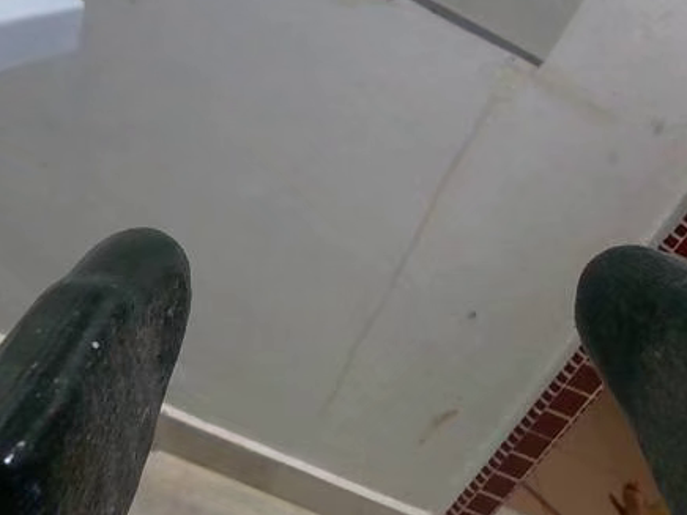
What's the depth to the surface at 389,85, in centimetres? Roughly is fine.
76 centimetres.
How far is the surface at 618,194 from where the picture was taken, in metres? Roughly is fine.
0.82 metres.
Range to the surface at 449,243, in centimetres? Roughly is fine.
85 centimetres.
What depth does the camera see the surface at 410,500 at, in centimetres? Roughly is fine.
108 centimetres.
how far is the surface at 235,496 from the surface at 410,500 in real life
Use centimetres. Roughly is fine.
29 centimetres.
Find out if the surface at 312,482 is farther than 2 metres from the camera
No.
